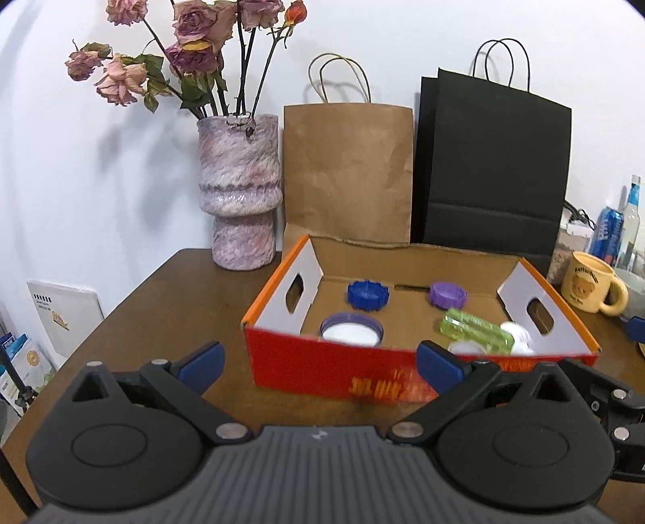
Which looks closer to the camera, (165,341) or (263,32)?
(165,341)

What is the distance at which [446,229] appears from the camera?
1.374 feet

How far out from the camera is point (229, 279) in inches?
17.66

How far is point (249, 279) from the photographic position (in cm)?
45.0

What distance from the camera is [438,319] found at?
0.37 meters

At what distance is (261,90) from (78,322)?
0.87 metres

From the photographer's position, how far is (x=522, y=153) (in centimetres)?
35.8

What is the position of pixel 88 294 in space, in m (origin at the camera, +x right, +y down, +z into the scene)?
(-0.667, 0.072, 0.669)

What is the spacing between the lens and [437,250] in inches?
15.92

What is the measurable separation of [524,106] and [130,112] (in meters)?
0.73

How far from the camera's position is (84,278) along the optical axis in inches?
25.93

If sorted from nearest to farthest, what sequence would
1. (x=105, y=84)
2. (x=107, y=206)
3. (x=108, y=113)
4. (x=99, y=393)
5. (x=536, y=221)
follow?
1. (x=99, y=393)
2. (x=105, y=84)
3. (x=536, y=221)
4. (x=108, y=113)
5. (x=107, y=206)

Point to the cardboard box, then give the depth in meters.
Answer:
(322,362), 0.227 meters

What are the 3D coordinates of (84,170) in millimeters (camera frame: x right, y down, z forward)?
(-572, -238, 528)

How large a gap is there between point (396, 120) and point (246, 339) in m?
0.38

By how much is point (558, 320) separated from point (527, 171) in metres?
0.24

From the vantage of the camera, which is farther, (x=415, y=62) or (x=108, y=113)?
(x=108, y=113)

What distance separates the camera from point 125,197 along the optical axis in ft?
1.82
